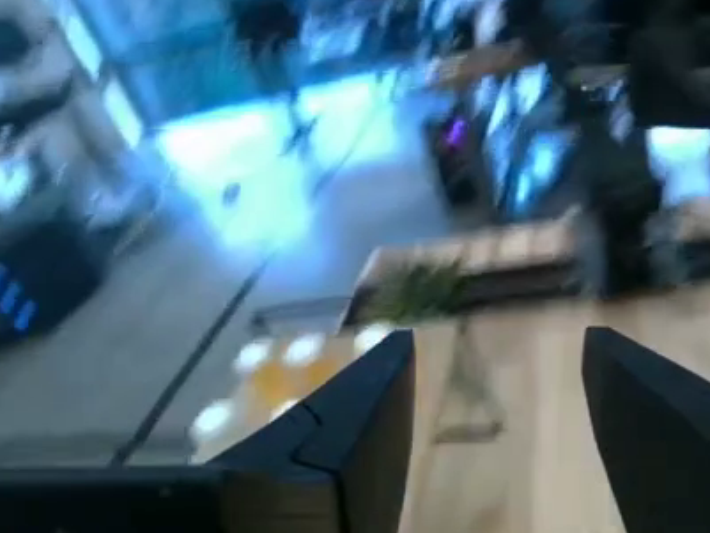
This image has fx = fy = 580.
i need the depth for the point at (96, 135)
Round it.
The camera is 431 cm from the point at (96, 135).
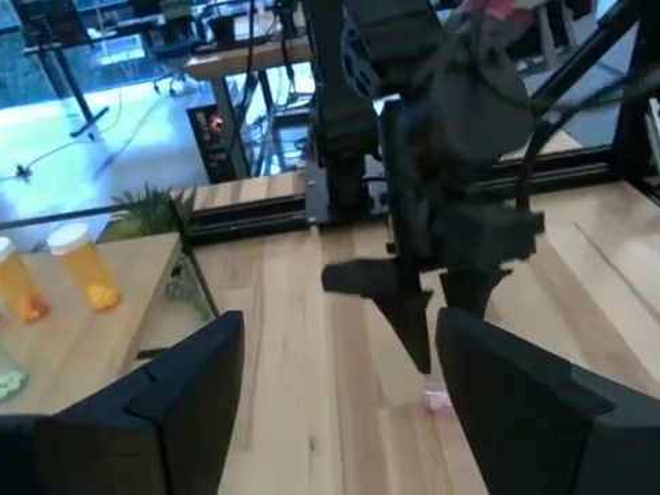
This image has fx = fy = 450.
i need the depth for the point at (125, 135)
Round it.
The camera is 363 cm from the point at (125, 135).
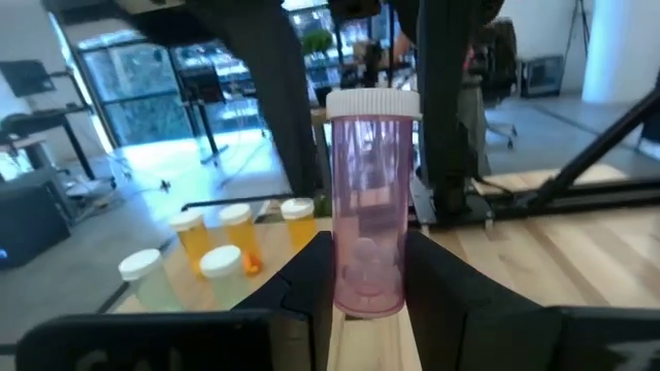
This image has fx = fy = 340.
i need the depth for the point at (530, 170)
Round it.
The camera is 260 cm from the point at (530, 170).
